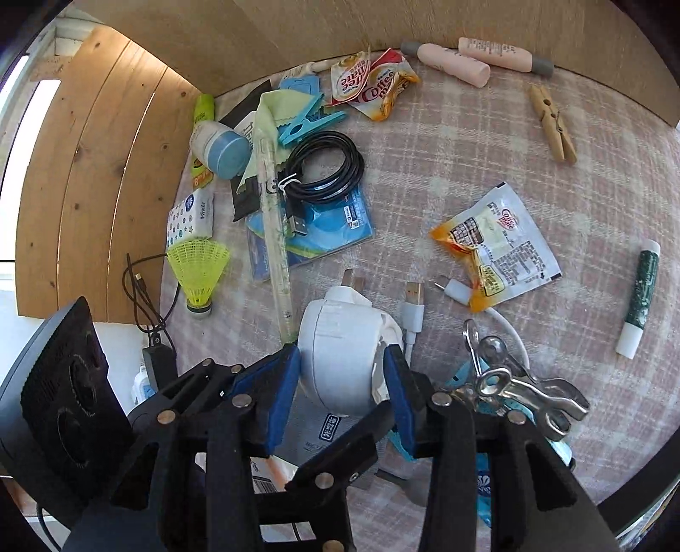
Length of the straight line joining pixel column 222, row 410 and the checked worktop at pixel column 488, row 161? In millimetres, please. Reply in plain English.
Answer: Best guess: 171 mm.
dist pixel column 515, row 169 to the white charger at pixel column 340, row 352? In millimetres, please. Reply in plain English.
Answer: It comes to 136 mm.
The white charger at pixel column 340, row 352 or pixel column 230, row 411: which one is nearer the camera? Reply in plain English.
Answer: Pixel column 230, row 411 is closest.
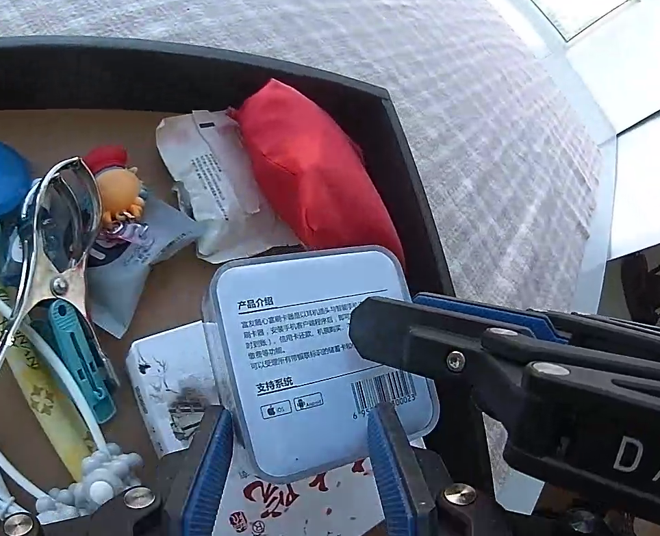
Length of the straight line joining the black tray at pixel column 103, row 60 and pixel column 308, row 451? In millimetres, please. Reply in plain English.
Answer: Best guess: 195 mm.
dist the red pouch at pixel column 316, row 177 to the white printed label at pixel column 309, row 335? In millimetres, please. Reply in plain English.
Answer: It comes to 83 mm.
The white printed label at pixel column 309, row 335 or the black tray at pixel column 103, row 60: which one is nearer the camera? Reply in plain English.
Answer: The white printed label is closest.
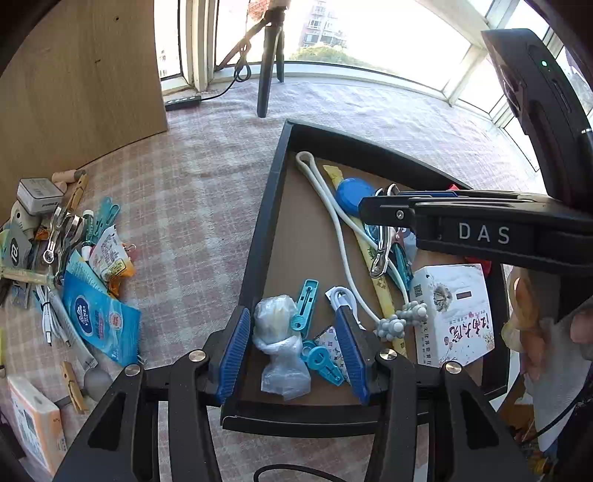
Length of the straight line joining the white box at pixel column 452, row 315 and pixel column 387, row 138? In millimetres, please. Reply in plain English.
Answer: Best guess: 295 mm.
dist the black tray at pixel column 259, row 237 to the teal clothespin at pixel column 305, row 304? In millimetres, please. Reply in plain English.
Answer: It comes to 62 mm.
